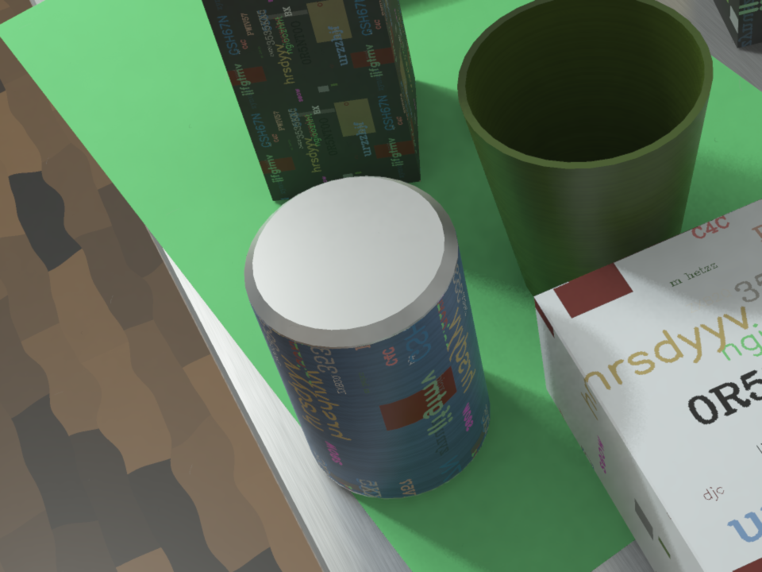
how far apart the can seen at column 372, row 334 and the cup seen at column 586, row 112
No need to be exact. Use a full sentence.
The cup seen at column 586, row 112 lies at a distance from the can seen at column 372, row 334 of about 17 centimeters.
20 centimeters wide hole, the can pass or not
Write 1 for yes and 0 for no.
1
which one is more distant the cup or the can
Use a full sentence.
Of the pair the cup and the can, the one farther out is the cup.
